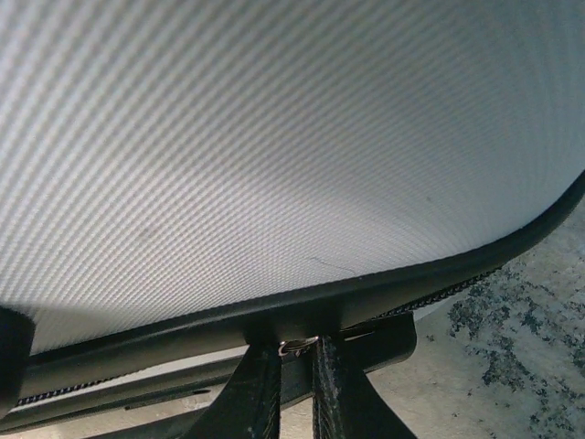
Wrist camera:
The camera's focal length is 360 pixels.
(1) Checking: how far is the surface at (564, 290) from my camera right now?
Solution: 18 cm or so.
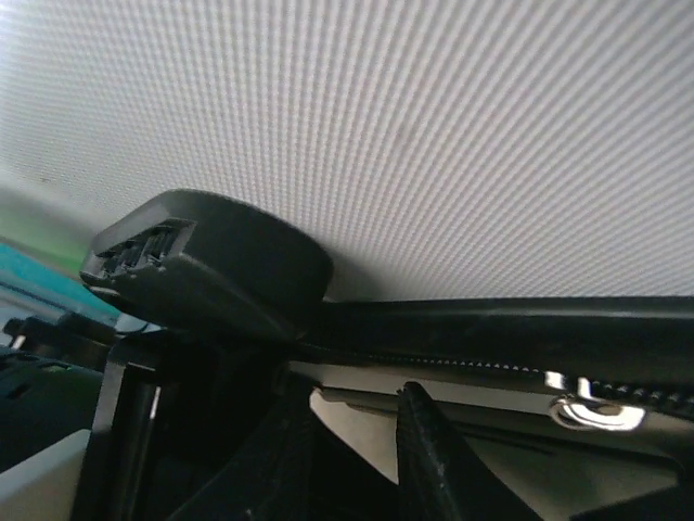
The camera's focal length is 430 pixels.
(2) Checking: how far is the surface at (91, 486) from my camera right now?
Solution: 11 cm or so.
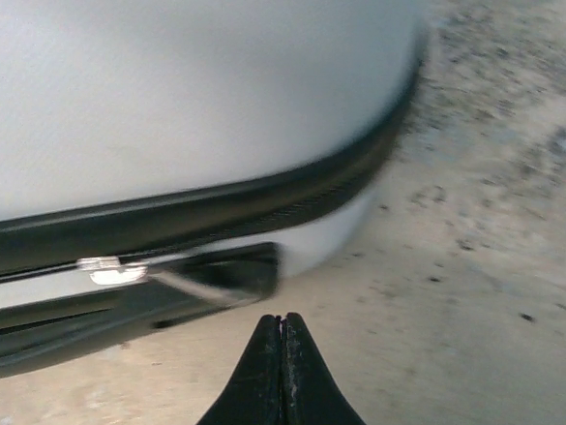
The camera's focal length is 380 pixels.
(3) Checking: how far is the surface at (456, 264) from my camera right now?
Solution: 19 cm or so.
